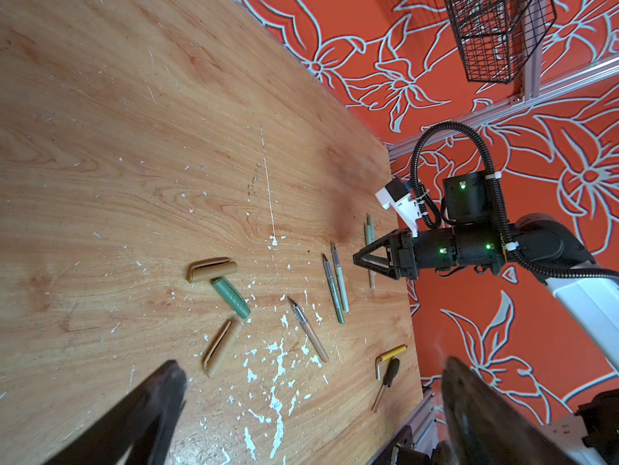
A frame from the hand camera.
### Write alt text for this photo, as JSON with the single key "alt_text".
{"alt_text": "A wooden table scattered with white flecks, pen-like items and small tools, with a black robot arm nearby and a red wall with a white floral pattern behind."}

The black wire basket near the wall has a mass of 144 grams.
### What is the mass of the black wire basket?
The black wire basket has a mass of 144 grams.

### distance from camera to the dark green cap at pixel (231, 297) (cm)? A rough figure will do.
~30 cm

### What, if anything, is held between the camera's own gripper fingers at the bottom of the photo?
Nothing

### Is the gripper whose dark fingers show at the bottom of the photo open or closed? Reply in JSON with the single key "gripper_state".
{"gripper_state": "open"}

### Along the viewing direction, how far away is the tan cap at pixel (212, 270) (cm)? A rough figure will do.
~29 cm

### I'd like the distance from the camera to point (253, 300). [cm] A rough figure will do.
~34 cm

